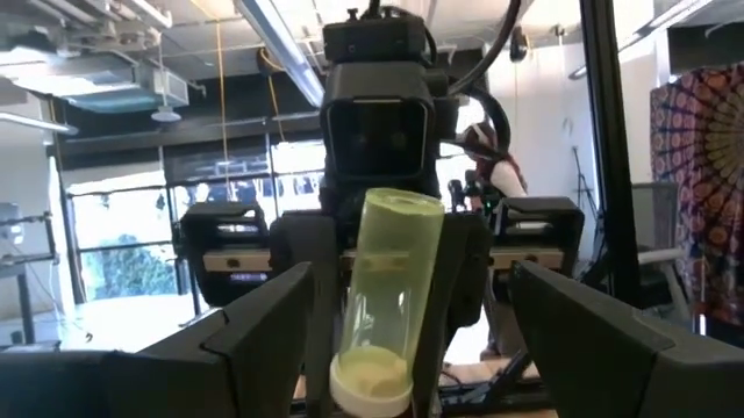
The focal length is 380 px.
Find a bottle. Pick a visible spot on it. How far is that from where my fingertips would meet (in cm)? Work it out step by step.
Where the fingertips would meet: pixel (410, 278), depth: about 11.0 cm
Bottle: pixel (401, 214), depth: about 10.0 cm
Forward = object depth - fingertip depth = 10.0 - 11.0 = -1.0 cm
Right of the fingertips: about -0.3 cm
Down from the fingertips: about -1.9 cm
Straight-line distance = sqrt(forward^2 + right^2 + down^2) = sqrt((-1.0)^2 + (-0.3)^2 + (-1.9)^2) = 2.2 cm
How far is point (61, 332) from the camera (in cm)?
379.1
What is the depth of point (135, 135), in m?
4.274
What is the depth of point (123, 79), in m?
3.607
